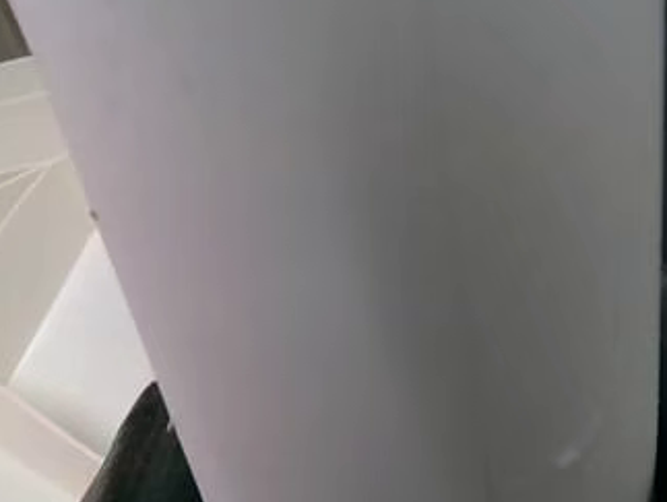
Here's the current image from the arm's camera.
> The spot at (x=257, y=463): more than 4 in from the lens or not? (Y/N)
N
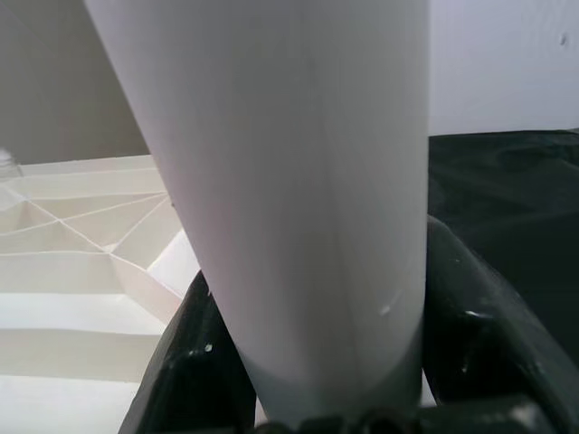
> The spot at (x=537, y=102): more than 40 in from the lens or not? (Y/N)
N
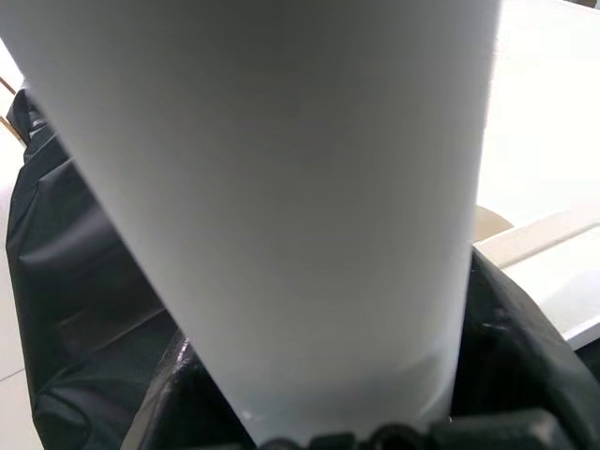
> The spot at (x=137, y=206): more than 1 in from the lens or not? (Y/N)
Y
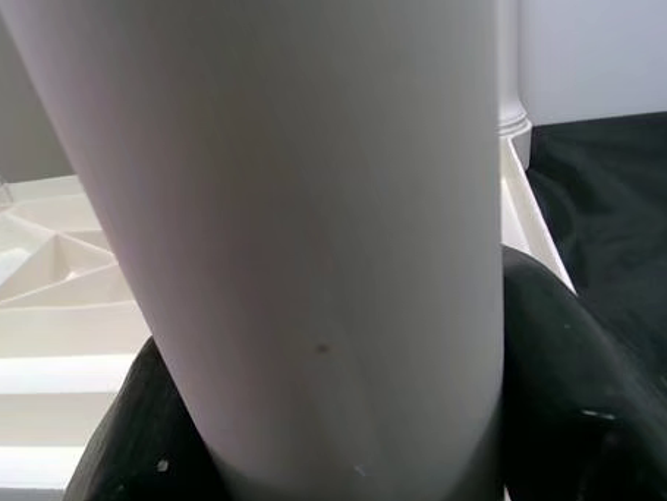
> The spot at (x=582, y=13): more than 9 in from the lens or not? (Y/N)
Y
